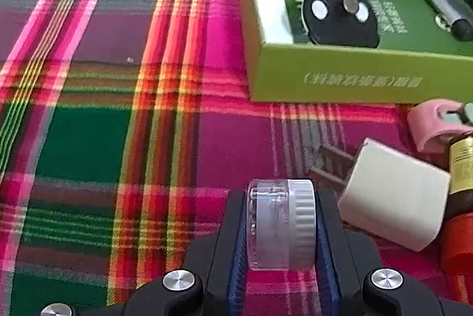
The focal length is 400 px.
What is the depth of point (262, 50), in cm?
15.8
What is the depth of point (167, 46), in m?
0.196
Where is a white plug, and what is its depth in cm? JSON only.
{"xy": [392, 197], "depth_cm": 14.0}
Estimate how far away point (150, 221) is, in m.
0.138
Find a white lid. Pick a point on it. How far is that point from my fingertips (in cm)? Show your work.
Where the fingertips would meet: pixel (275, 203), depth ≈ 13.1 cm
White lid: pixel (281, 224), depth ≈ 10.3 cm
Forward = object depth − fingertip depth = 10.3 − 13.1 = -2.8 cm
Right of the fingertips ≈ 0.2 cm
Down from the fingertips ≈ -0.2 cm
Distance = √(forward² + right² + down²) = √((-2.8)² + 0.2² + (-0.2)²) = 2.8 cm
